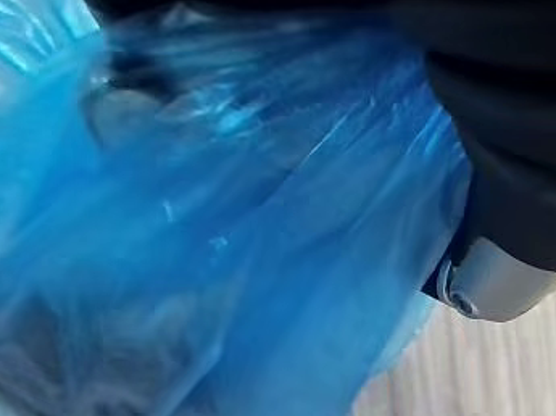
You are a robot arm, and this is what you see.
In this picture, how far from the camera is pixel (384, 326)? around 12.4cm
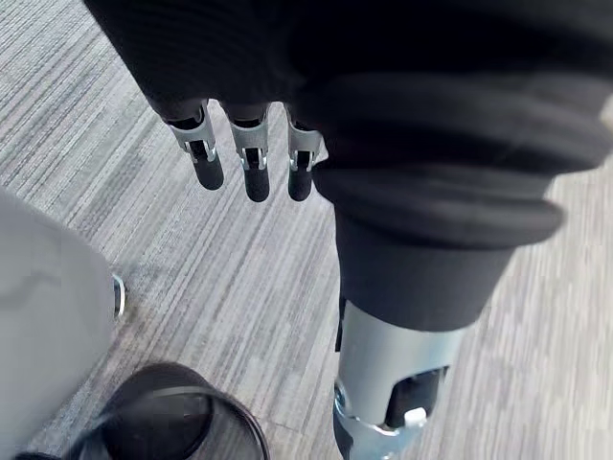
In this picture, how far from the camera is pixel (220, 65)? around 5.7cm
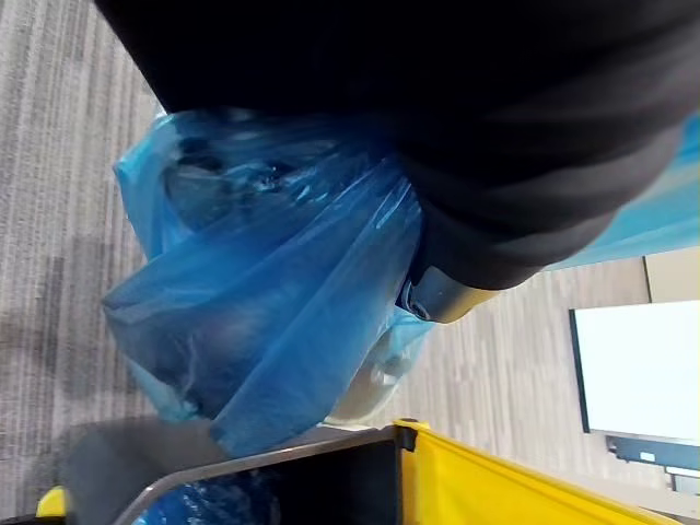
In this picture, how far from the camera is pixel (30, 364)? around 47.3cm
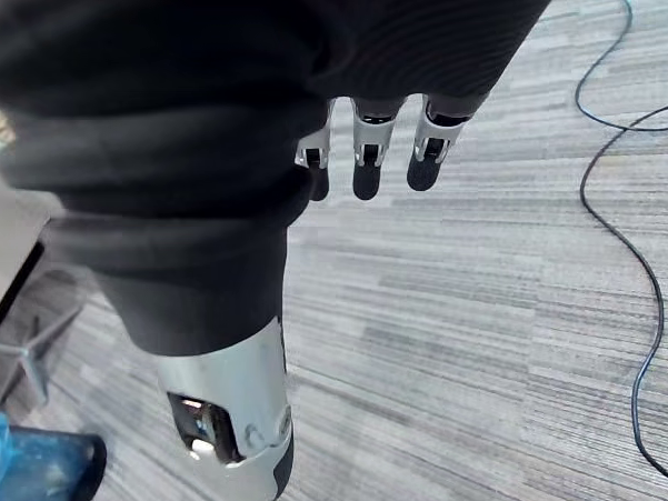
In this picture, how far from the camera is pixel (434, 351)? around 63.2cm
